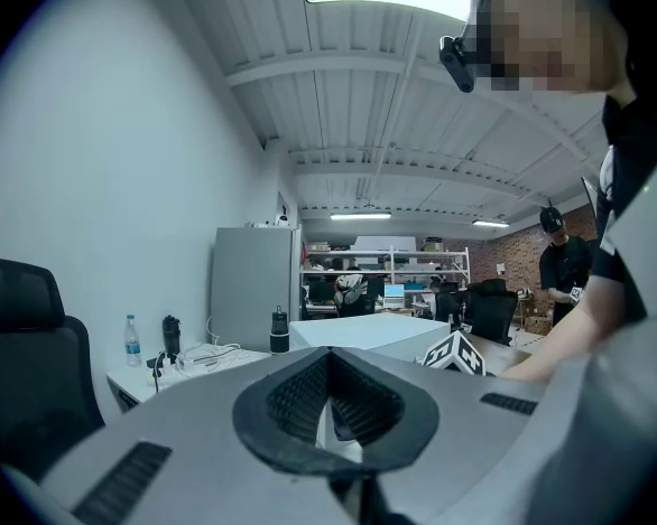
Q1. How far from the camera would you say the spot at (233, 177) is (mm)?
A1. About 1244 mm.

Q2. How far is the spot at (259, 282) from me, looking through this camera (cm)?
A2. I'd estimate 96 cm.

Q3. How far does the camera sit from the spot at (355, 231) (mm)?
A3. 4065 mm.

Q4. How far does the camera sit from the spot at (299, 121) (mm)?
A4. 1585 mm.

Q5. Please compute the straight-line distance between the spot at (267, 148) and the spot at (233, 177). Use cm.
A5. Approximately 85 cm.

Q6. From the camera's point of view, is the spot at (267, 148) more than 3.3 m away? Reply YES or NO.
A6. NO.

